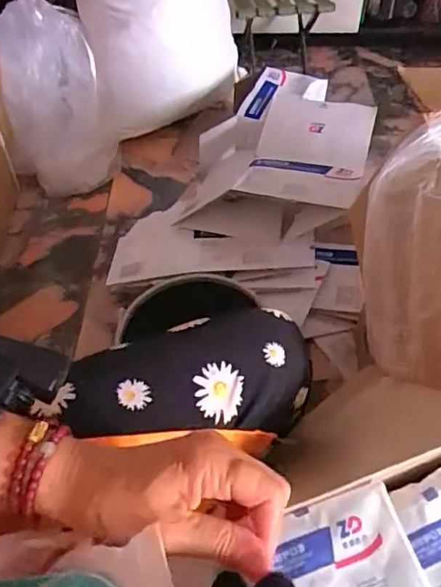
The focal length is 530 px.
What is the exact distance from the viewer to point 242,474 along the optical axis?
1.037ft

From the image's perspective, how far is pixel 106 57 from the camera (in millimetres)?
1273

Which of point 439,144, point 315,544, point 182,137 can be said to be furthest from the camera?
point 182,137

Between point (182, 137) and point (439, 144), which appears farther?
point (182, 137)

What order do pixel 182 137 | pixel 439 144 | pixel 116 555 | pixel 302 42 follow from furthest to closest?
pixel 302 42 > pixel 182 137 > pixel 439 144 > pixel 116 555

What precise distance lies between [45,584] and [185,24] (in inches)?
49.99

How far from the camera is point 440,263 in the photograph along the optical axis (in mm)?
539

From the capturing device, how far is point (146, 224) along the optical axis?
4.019 ft

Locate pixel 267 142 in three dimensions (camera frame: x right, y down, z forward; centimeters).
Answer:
(11.4, -37.3, 125.1)

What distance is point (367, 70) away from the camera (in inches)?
63.09

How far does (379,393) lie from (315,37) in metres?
1.46

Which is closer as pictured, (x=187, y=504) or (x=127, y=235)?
(x=187, y=504)

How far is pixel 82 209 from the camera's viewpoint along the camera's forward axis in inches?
51.43

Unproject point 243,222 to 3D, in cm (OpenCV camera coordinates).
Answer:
(5.2, -16.6, 117.8)

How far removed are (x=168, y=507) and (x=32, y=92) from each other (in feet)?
3.93

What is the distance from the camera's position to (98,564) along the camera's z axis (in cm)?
30.0

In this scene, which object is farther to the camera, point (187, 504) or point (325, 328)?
point (325, 328)

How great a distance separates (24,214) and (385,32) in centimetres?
129.5

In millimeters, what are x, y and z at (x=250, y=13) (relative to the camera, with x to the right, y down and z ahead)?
(81, -764, 1345)

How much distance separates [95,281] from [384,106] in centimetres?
101.5

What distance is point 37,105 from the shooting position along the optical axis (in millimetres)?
1255

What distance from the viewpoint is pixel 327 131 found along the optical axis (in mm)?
1211

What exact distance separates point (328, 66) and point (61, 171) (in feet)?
3.12
